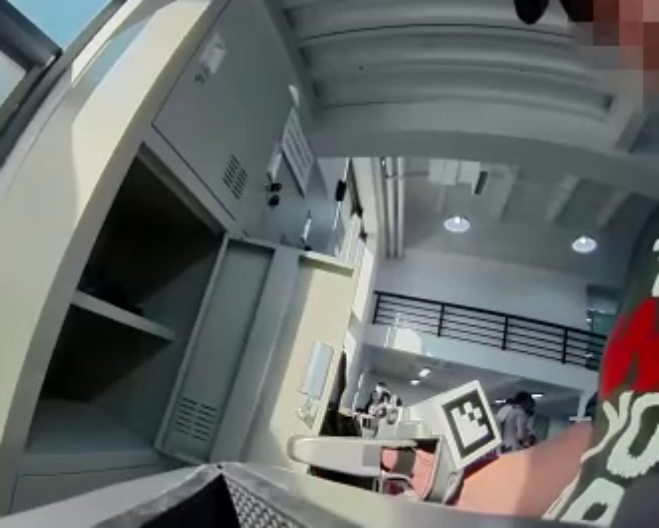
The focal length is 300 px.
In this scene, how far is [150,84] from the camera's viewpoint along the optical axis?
351 mm

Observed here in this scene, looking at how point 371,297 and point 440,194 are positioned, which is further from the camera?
point 371,297

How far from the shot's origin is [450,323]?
679.6 centimetres

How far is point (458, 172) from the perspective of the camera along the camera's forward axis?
17.762 ft

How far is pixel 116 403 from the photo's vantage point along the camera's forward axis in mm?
423

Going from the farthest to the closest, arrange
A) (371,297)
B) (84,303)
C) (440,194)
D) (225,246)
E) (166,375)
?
(371,297) → (440,194) → (225,246) → (166,375) → (84,303)

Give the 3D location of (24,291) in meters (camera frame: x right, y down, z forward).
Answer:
(-0.345, 0.016, 0.229)

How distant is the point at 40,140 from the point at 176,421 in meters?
0.659

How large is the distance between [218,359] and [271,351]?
96 mm

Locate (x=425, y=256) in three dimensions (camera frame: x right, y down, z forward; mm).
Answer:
(2188, -207, 7328)

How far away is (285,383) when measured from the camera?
0.487 m

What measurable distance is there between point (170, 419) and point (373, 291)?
282.21 inches

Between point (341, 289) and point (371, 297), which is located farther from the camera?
point (371, 297)

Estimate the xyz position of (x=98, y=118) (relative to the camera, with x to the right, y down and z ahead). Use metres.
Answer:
(-0.325, -0.246, 0.359)

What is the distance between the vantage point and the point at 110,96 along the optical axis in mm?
386

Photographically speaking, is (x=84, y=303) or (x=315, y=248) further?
(x=315, y=248)

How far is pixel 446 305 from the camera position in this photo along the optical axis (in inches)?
267.29

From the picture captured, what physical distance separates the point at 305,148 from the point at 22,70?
3.259 feet

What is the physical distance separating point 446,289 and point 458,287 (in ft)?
0.838

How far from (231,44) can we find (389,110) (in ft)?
5.448

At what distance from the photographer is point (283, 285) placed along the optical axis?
54.0cm

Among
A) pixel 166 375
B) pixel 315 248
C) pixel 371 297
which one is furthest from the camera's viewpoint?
pixel 371 297

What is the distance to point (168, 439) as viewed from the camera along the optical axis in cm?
40.4
